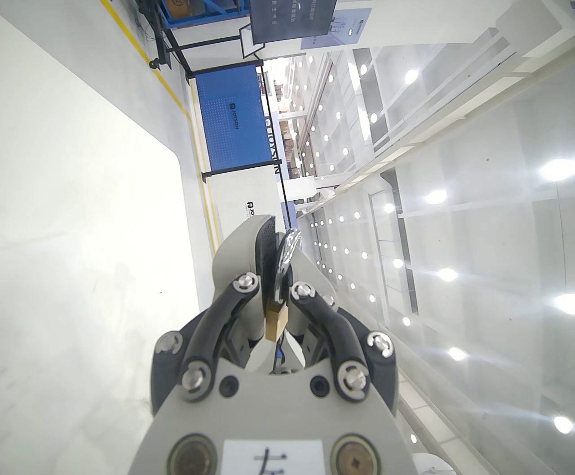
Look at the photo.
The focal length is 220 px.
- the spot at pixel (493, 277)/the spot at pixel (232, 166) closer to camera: spot at pixel (232, 166)
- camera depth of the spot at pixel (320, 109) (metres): 8.95
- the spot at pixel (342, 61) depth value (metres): 6.99
